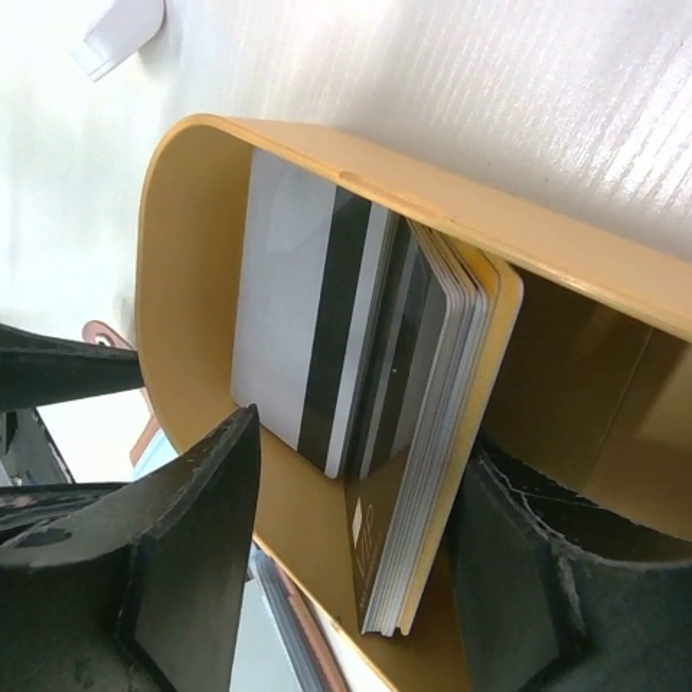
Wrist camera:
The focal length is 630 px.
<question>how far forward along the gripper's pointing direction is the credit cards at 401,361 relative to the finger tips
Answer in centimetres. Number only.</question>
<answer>1.1</answer>
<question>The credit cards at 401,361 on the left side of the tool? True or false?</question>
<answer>false</answer>
